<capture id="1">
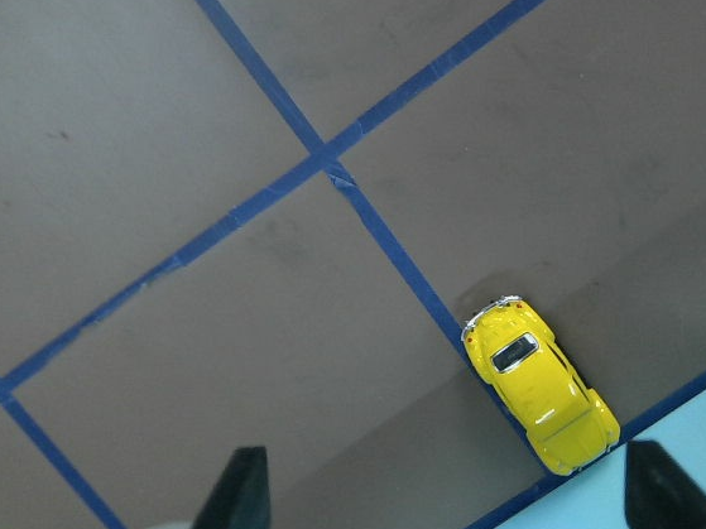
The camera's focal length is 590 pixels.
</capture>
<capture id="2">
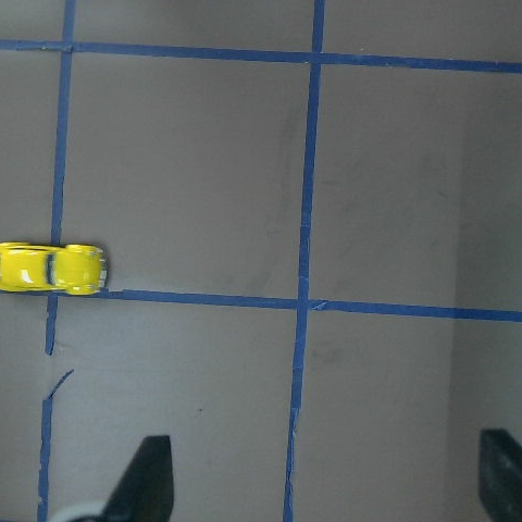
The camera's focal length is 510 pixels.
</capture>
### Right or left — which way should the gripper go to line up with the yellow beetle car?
Left

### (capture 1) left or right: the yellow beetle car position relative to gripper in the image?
Right

